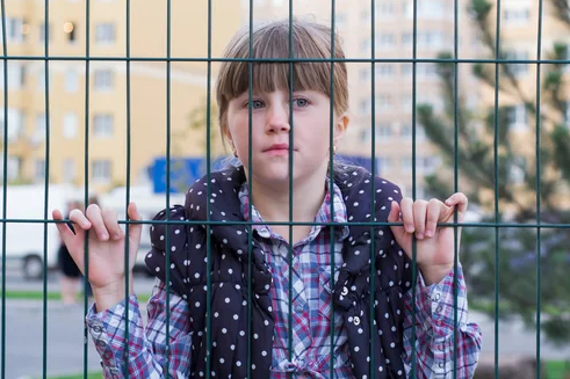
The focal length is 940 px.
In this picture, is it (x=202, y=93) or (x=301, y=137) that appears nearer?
(x=301, y=137)

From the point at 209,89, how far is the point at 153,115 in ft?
105

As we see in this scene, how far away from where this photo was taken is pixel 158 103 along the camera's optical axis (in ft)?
98.0

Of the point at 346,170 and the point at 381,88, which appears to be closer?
the point at 346,170

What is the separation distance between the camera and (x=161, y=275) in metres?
1.91

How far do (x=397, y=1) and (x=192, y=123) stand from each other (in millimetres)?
16340

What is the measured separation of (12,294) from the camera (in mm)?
15276

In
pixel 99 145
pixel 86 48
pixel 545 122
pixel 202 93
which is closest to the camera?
pixel 86 48

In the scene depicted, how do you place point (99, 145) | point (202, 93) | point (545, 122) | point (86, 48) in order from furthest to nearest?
point (99, 145) > point (202, 93) > point (545, 122) > point (86, 48)

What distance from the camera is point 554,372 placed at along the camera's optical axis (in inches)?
311

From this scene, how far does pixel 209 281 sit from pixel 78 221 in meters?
0.27

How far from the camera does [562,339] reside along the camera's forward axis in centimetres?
583

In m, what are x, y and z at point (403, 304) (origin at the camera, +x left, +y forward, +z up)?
(-0.24, 1.89, -0.23)

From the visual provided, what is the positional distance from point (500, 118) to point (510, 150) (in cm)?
22

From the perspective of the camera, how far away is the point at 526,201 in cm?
606

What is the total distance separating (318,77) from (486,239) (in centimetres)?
454

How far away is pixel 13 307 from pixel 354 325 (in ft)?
40.0

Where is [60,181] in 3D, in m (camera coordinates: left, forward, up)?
(8.42, 35.41, 0.31)

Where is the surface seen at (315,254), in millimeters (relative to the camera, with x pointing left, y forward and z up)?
(-62, 1913, -133)

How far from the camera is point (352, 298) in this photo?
5.98ft

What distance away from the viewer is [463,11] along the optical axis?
648cm

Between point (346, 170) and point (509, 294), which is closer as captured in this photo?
point (346, 170)

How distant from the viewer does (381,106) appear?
36.3 meters
